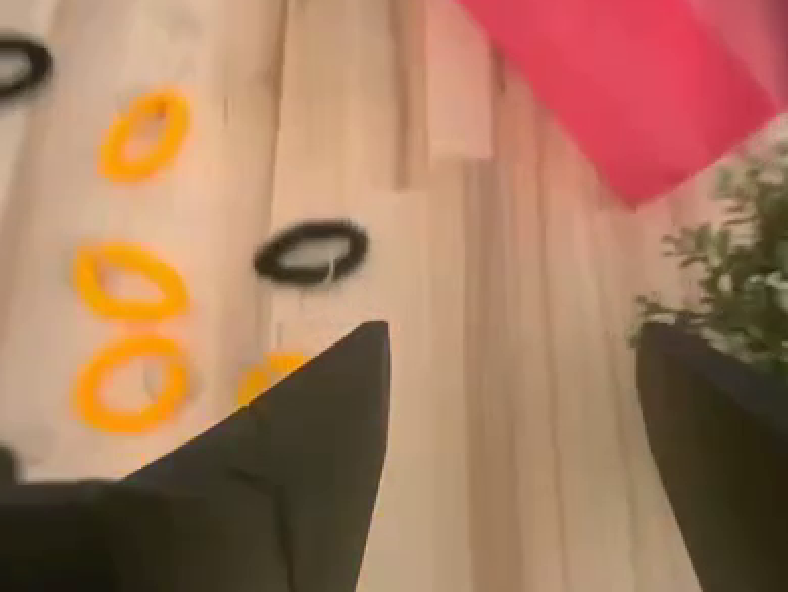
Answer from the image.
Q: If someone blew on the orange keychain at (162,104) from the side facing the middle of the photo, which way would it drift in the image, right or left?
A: left
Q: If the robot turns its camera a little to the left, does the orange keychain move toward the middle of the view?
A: yes
